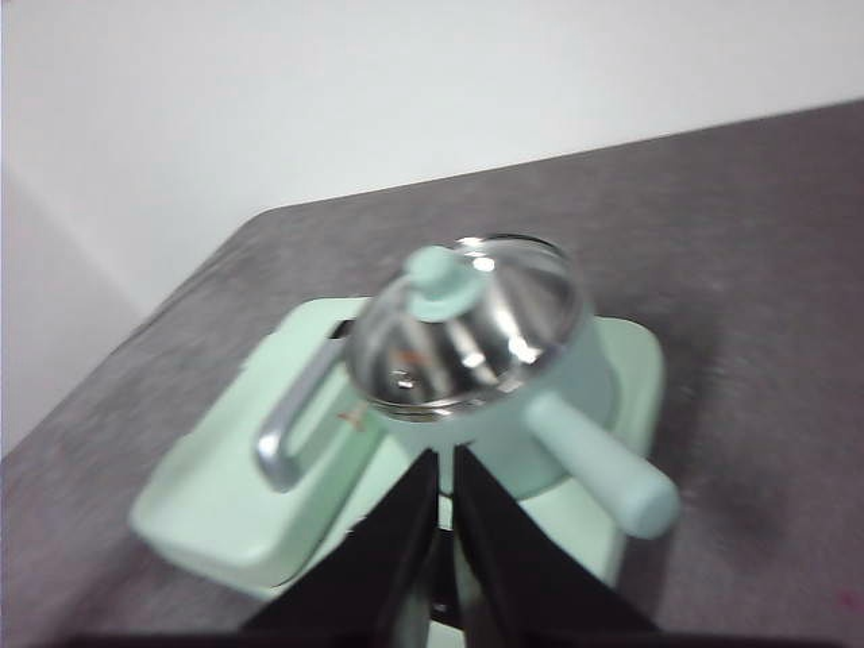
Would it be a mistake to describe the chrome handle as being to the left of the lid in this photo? no
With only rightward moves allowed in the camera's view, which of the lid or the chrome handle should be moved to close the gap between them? the chrome handle
